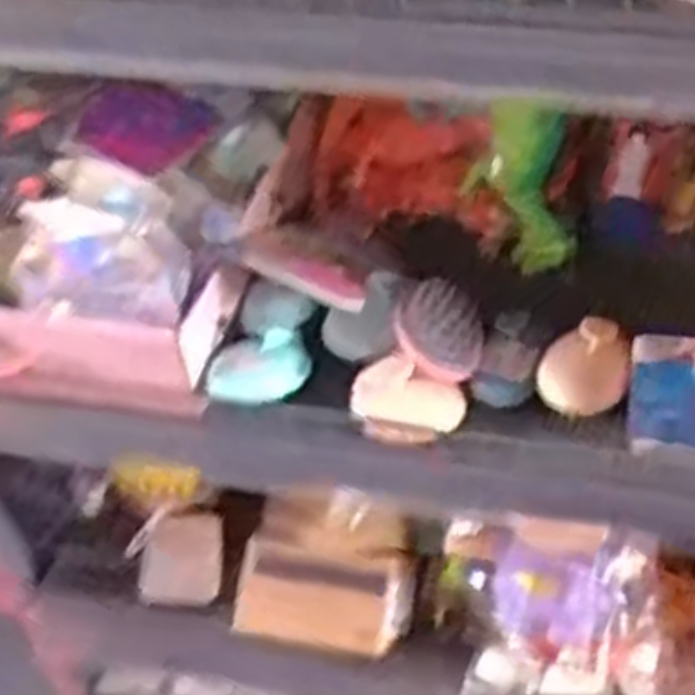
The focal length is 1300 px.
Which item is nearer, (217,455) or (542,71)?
(542,71)

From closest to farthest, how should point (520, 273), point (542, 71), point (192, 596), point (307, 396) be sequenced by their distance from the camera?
point (542, 71), point (307, 396), point (520, 273), point (192, 596)

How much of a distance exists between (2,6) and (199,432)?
0.41m

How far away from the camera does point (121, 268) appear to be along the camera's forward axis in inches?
38.45

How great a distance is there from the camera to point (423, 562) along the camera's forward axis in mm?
1254

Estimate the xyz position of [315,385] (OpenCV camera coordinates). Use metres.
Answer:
(-0.024, 0.028, 1.033)

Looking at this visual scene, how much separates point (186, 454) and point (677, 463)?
1.348 ft

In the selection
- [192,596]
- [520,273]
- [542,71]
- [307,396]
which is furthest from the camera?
[192,596]

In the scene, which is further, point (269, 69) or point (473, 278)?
point (473, 278)

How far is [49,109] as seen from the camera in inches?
41.97

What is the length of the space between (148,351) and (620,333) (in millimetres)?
363

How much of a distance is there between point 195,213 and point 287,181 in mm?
126

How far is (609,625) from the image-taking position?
3.907 ft

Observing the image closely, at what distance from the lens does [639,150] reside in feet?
3.38

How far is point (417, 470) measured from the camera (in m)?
1.03

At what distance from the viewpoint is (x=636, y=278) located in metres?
1.14

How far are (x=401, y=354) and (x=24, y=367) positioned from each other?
31.0cm

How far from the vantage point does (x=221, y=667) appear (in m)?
1.38

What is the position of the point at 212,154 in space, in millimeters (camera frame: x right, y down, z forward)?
(-114, -165, 1112)

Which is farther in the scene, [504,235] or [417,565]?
[417,565]

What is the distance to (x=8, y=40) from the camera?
80.7cm

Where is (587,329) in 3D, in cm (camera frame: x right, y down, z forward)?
(18.2, -1.3, 98.3)

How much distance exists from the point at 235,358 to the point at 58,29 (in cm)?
33.6
